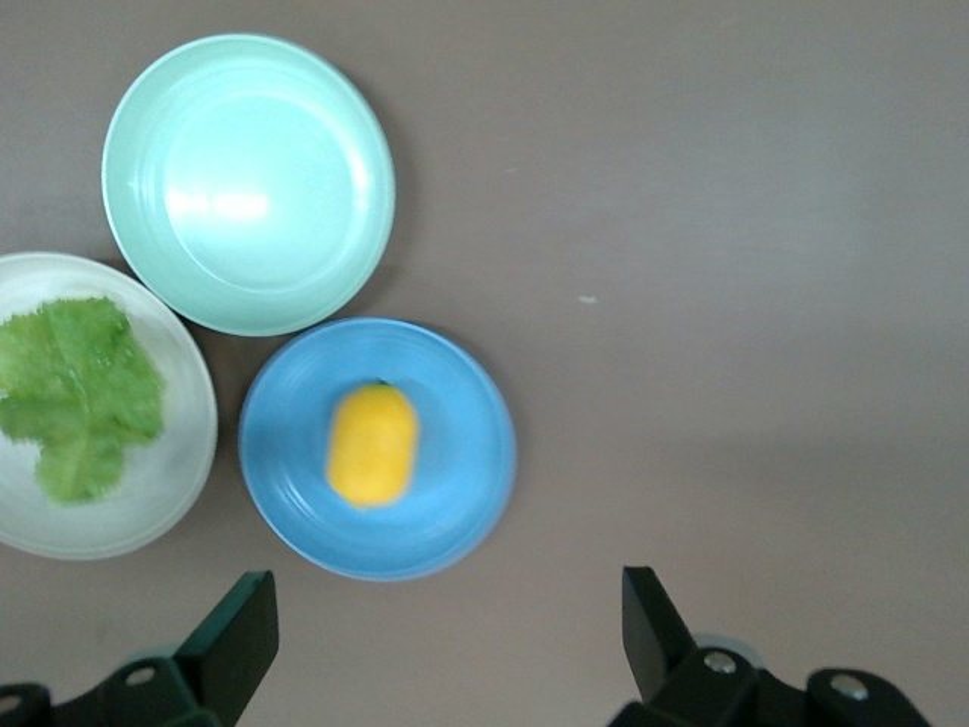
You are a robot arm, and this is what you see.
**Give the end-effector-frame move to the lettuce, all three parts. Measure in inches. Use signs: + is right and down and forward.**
(-10.3, -0.7, 9.3)

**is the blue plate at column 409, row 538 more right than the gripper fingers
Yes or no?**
no

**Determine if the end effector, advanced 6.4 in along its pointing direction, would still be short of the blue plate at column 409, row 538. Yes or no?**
yes

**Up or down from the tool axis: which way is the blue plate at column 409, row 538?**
down

